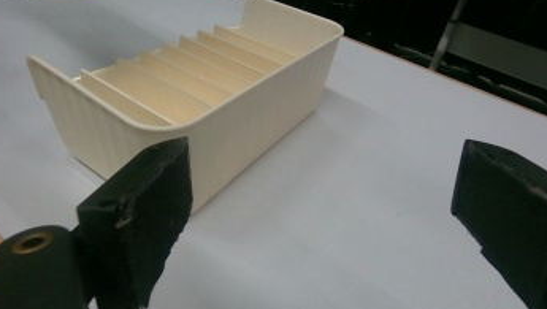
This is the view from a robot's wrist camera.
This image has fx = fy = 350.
**Question:** How far from the camera would you say the point at column 512, row 30 is, in cm? No need to be exact. Just the number.
**Answer:** 159

**Question:** Please report the distance between the lens and the point at column 8, row 156. In cm, please. No need to be exact. Just the number.
**Answer:** 27

**Question:** Give the depth of the point at column 281, row 241 relative to the camera. In cm, please. No need to be exact. Just the number.
**Answer:** 24

**Question:** Which one is closer to the lens, the tray at column 254, row 111 or the point at column 156, row 95, in this image?
**Answer:** tray at column 254, row 111

**Question:** How far back from the lens is the point at column 108, row 106, in cm? No need to be exact. Just the number.
**Answer:** 18

**Question:** Which one is more in the foreground, the point at column 70, row 127 or the point at column 504, row 54?
**Answer:** point at column 70, row 127

